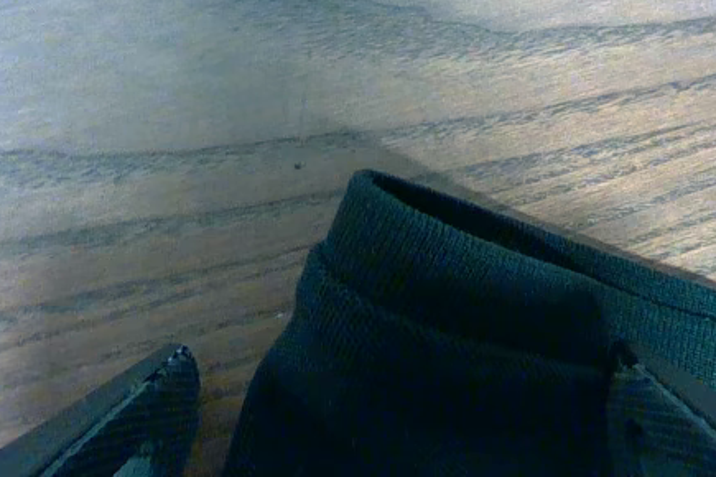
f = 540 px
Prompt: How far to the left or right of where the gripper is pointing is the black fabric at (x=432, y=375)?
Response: Right by 0.8 centimeters

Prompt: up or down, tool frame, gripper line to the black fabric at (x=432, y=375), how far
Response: Down by 0.3 centimeters

